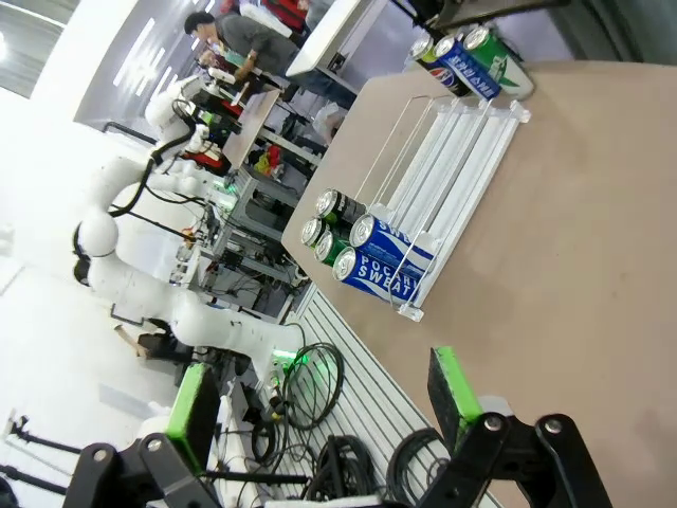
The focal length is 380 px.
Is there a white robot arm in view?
Yes, there's a white robot arm on the left side of the image.
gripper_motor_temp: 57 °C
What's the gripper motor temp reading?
The gripper motor temperature reads 57 °C.
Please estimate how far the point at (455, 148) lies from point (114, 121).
450 cm
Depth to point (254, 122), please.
237 cm
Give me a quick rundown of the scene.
The wrist view is tilted and shows a tan table with a white rack and drink cans grouped at both ends of it. A white robot arm and coiled black cables are off to the left, with people and equipment in the background. The gripper's black fingers with green pads show at the bottom.
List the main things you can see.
Drink cans, white rack, tan tabletop, white robot arm, black cables, gripper fingers, people in the background
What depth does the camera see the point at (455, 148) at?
65 cm
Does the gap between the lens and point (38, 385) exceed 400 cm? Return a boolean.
false
